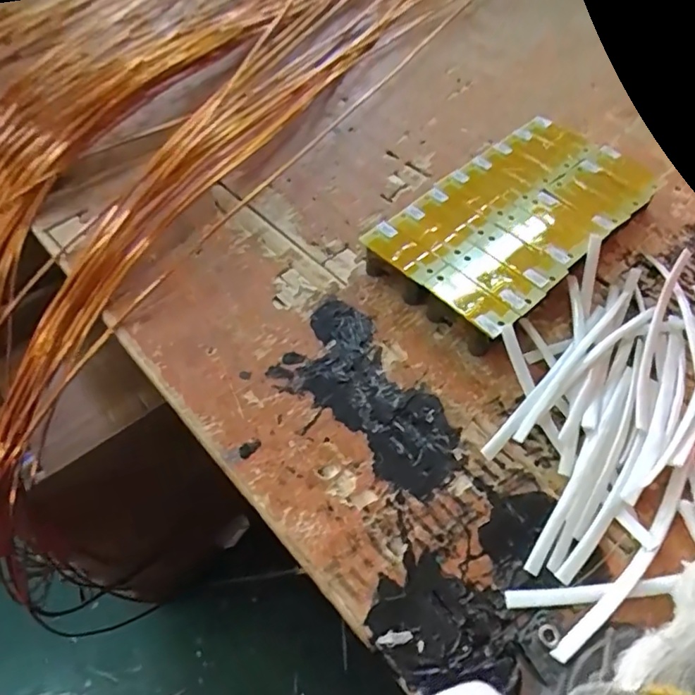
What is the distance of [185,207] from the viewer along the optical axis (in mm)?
509

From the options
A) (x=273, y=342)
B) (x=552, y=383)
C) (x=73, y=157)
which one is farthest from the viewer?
(x=73, y=157)

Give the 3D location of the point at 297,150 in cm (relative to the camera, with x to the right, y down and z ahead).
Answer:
(-5.3, -21.1, 58.1)

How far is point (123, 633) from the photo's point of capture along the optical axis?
3.297 ft

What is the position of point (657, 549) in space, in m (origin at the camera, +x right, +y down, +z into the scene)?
(0.190, 0.124, 0.332)

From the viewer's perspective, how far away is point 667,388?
15.76 inches

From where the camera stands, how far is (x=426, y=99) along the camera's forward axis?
0.637m

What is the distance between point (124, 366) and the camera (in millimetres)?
806

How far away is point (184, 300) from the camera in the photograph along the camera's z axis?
47.1 cm

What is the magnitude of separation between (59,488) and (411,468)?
0.481 meters

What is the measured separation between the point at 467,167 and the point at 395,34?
1.161 ft

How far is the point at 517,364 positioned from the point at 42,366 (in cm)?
39.5

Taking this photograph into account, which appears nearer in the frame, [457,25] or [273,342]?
[273,342]

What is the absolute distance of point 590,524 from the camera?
13.42 inches

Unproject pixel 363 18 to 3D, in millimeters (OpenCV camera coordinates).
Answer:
(23, -472, 778)

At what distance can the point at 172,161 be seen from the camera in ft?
1.764

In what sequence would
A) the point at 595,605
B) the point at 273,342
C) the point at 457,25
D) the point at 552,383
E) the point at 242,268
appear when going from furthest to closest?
the point at 457,25 → the point at 242,268 → the point at 273,342 → the point at 552,383 → the point at 595,605

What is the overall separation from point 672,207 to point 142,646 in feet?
3.586

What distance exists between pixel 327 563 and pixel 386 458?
0.262 ft

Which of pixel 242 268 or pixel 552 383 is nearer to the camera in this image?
pixel 552 383

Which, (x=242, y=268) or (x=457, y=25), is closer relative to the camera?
(x=242, y=268)

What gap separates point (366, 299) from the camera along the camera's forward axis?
0.461m
